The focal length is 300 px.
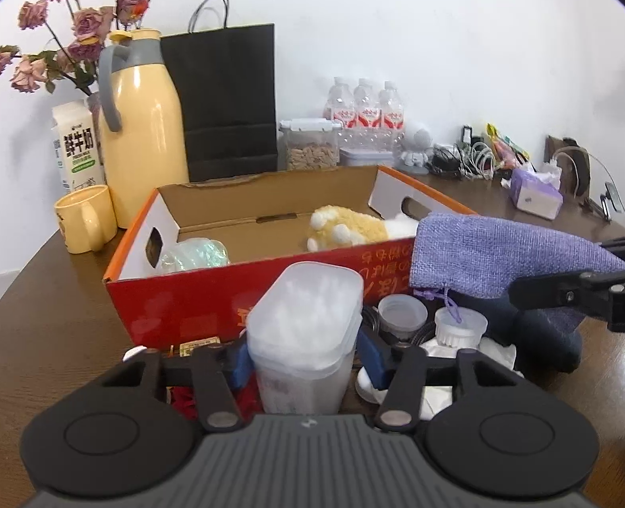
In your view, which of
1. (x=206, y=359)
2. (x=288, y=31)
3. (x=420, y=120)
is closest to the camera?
(x=206, y=359)

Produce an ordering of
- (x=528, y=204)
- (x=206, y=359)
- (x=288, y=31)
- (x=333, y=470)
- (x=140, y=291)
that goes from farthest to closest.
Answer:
(x=288, y=31), (x=528, y=204), (x=140, y=291), (x=206, y=359), (x=333, y=470)

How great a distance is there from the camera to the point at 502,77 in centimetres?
68.8

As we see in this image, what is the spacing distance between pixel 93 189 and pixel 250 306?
38.7 centimetres

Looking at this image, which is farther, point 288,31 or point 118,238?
point 288,31

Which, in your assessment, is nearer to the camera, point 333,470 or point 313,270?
point 333,470

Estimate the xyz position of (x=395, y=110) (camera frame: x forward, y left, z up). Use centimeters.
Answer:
(63.5, -19.8, 34.4)

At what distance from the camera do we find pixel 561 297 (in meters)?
0.110

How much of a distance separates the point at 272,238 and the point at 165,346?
20.5 cm

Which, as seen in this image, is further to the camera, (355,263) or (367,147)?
(367,147)

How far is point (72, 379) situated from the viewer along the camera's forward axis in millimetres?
165

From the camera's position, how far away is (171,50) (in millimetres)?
412

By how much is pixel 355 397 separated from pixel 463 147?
0.795 meters

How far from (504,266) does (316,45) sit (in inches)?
25.41

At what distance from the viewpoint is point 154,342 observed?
0.636 feet

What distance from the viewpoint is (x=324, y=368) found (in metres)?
0.109

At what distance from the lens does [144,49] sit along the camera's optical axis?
305 millimetres

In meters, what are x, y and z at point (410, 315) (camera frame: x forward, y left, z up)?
(0.224, -0.078, -0.049)

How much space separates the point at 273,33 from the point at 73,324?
540 mm

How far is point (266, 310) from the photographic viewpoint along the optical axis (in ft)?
0.407

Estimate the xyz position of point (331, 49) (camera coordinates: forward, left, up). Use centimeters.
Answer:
(56.9, -4.4, 47.6)

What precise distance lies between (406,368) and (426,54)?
2.707 feet

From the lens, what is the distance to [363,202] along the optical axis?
0.463 metres
